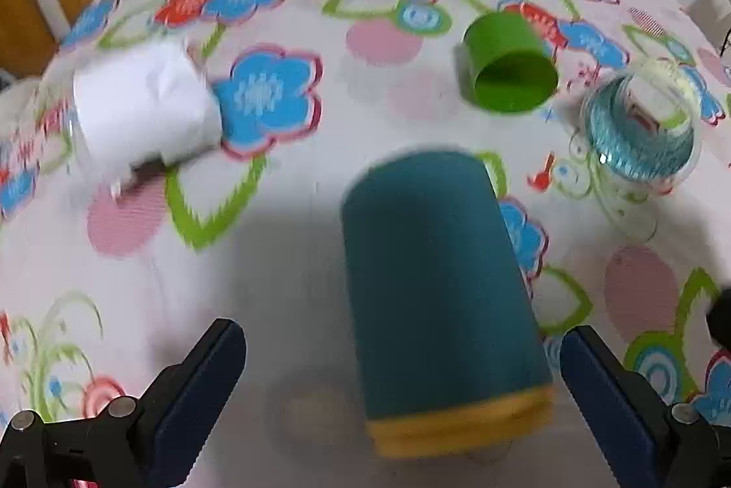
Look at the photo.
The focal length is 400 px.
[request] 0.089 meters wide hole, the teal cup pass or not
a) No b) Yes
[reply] b)
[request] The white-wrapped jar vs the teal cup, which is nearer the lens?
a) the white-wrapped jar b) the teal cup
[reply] b)
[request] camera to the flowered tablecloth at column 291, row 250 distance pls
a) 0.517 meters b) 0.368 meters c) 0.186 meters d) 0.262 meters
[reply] c)
